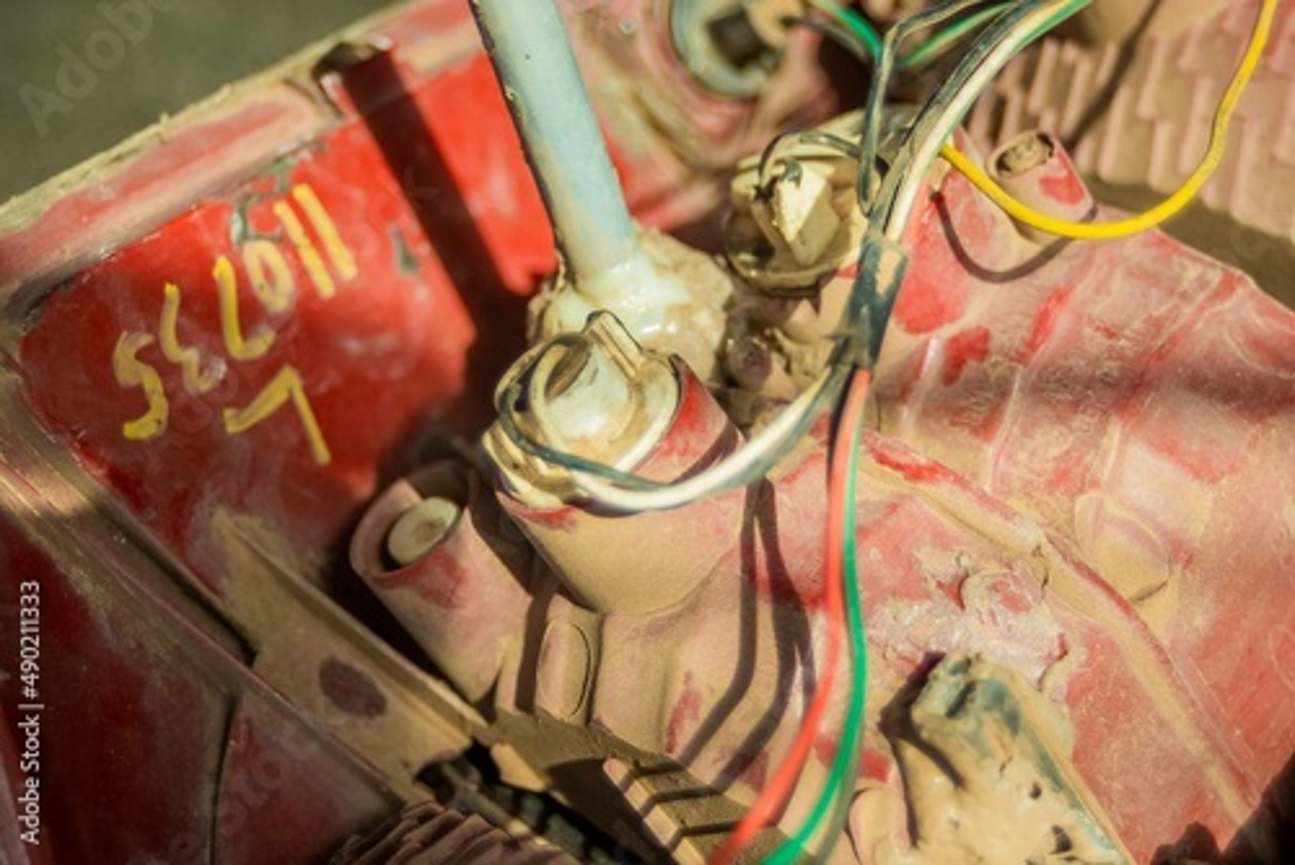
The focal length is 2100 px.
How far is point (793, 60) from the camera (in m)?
0.496
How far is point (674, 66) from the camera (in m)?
0.491
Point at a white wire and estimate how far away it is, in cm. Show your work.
Location: (731, 464)
Endpoints: (604, 506), (843, 384)
Apparent size = √((843 − 604)² + (506 − 384)²) = 268 px
True size ≈ 4.3 cm
Depth = focal length × true size / apparent size = 2100 × 4.3 / 268 = 33.7 cm
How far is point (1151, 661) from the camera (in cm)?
37.5
